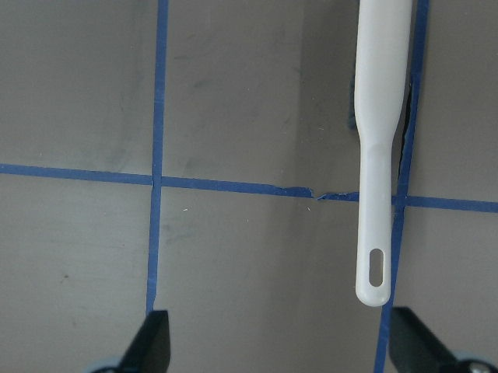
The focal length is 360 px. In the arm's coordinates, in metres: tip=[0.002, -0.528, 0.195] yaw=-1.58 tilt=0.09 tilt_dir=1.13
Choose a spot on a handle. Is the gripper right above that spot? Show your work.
Handle: at (374, 221)
Going straight down, the gripper lands at: (280, 234)
Error right in the picture ≈ 0.071 m
Error up in the picture ≈ 0.026 m
Picture right, in the arm's axes = (cos(yaw), sin(yaw)) = (cos(-1.58), sin(-1.58)) = (-0.009, -1.000)
Picture up, in the arm's axes = (-sin(yaw), cos(yaw)) = (1.000, -0.009)
Move = error right · picture right + error up · picture up = 0.071 · (-0.009, -1.000) + 0.026 · (1.000, -0.009) = (0.025, -0.071) m
New position = tip + move = (0.002, -0.528) + (0.025, -0.071) = (0.027, -0.599) m
Length of the move = √(0.025² + (-0.071)²) = 0.075 m
Lined up (within 0.02 m)? 0.075 ≥ 0.02, so no
